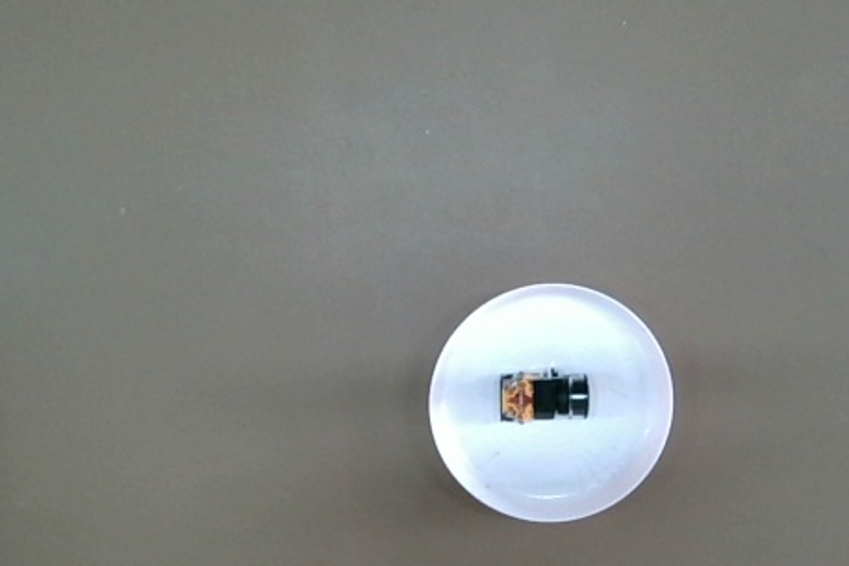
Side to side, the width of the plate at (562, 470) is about 186 mm.
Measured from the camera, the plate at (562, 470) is 570 mm away.
